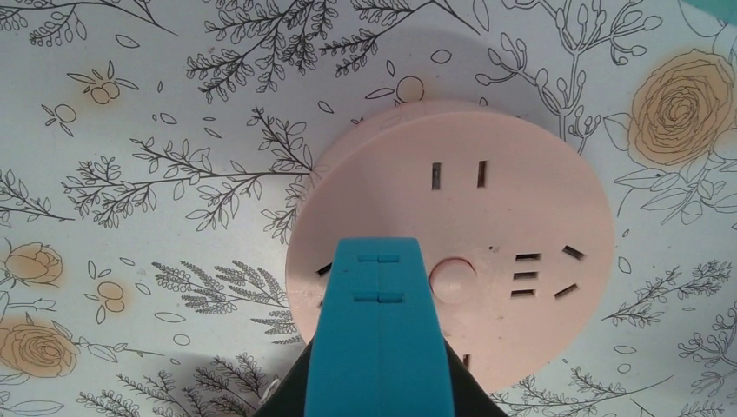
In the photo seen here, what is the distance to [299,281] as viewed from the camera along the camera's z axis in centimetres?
11.1

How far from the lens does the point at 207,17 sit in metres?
0.109

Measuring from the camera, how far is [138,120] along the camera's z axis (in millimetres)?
118

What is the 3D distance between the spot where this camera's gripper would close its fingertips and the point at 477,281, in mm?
38

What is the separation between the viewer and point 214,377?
157mm

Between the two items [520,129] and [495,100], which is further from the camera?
[495,100]

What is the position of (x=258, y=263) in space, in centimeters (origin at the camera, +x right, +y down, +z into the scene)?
(-4.1, 2.1, 13.9)

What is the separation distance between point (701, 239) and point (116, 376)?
0.804 ft

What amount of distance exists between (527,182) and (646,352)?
0.128m

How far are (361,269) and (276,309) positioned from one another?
0.275 feet

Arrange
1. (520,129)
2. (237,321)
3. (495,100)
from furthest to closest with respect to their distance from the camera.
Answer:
(237,321), (495,100), (520,129)

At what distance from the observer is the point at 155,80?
114 mm

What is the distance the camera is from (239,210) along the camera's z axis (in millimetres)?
131

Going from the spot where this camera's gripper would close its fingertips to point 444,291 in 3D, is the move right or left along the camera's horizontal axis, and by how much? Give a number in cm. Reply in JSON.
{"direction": "right", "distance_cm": 2.1}

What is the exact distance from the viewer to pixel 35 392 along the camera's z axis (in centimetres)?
15.3

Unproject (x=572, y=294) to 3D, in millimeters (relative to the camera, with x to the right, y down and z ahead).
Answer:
(64, 28, 119)

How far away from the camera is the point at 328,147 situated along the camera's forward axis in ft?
0.411

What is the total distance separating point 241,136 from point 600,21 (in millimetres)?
120

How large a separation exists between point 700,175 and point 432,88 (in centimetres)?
10.9

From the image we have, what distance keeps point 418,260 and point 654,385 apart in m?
0.177

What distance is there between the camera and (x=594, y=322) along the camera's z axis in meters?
0.161

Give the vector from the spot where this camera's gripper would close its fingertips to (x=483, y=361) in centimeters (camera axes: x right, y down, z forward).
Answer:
(3.7, 1.8, 3.2)

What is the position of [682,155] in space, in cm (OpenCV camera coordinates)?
(11.4, -1.9, 13.6)

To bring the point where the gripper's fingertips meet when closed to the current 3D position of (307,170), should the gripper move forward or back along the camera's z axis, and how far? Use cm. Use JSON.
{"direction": "forward", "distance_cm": 3.3}

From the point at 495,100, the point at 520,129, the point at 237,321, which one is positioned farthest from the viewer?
the point at 237,321

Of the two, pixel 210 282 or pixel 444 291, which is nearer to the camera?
pixel 444 291
